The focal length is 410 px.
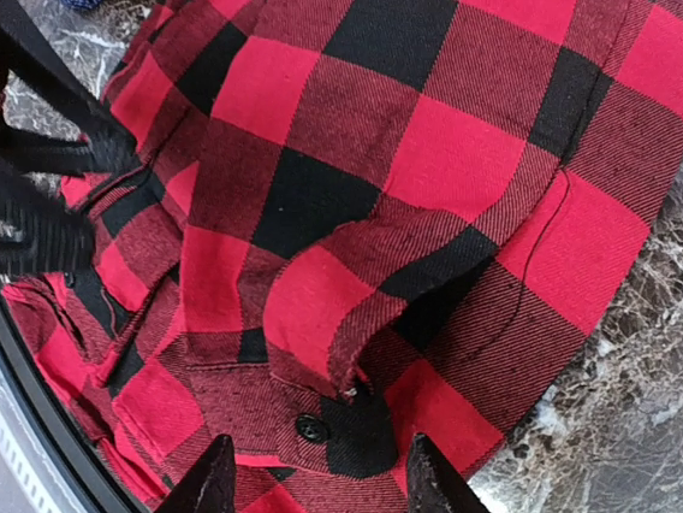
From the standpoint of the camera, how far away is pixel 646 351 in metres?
0.113

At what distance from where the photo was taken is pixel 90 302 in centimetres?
17.2

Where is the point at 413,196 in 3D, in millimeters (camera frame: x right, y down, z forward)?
(24, -20, 135)

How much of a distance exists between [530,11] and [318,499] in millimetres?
192

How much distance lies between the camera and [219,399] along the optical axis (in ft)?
0.455

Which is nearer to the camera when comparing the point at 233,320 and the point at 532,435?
the point at 532,435

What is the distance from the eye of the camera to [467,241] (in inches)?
4.70

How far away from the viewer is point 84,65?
21.5 cm

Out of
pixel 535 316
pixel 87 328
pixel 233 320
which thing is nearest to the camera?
pixel 535 316

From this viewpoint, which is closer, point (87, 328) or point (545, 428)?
point (545, 428)

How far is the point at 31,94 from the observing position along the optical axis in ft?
0.785

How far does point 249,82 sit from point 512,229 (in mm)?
105

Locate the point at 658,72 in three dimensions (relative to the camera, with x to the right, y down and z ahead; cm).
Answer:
(10.9, -6.0, 10.2)

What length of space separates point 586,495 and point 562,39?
0.527 ft

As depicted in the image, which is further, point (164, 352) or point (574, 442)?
point (164, 352)

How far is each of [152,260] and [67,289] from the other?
6.7 cm

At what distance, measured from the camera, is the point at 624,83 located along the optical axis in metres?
0.108

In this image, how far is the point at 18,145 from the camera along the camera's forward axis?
10.8cm

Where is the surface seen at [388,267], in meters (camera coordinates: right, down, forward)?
(0.013, 0.003, 0.112)

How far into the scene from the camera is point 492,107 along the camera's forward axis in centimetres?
12.4

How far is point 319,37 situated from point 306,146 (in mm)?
43

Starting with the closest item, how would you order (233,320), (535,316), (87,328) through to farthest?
(535,316) → (233,320) → (87,328)

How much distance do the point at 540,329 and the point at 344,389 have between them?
62mm
